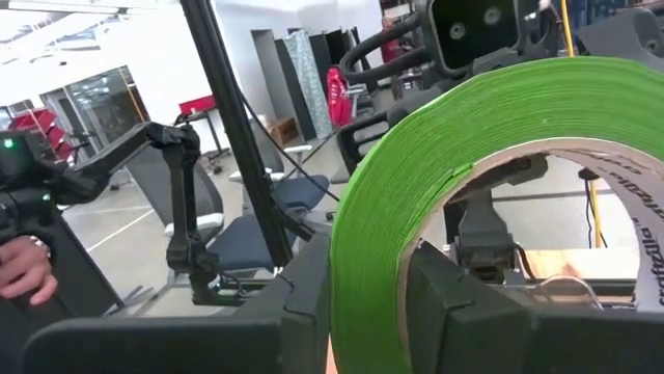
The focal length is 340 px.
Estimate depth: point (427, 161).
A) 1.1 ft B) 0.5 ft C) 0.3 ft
C
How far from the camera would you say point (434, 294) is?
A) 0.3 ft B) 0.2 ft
B
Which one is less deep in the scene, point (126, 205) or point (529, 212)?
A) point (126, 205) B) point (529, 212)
B
